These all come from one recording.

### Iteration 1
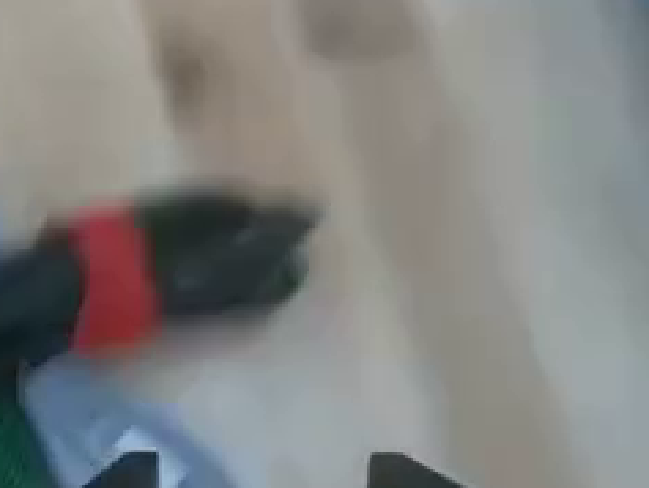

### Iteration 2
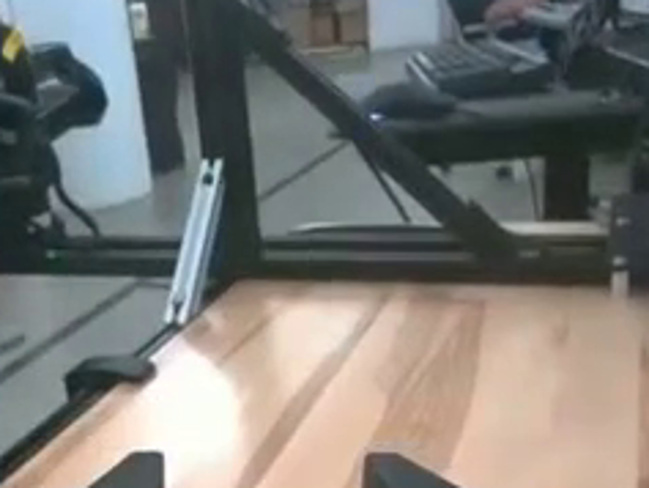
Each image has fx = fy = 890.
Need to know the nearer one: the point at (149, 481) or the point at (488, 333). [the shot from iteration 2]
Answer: the point at (149, 481)
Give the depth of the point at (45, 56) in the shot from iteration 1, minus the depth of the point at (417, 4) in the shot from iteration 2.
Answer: -4.005 metres
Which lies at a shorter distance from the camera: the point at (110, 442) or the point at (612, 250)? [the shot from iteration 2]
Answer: the point at (110, 442)
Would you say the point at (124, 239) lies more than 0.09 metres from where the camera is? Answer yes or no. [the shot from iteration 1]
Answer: yes
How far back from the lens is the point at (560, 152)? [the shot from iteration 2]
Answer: approximately 1.144 metres
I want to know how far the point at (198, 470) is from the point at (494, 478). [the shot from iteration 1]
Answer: approximately 0.078 metres
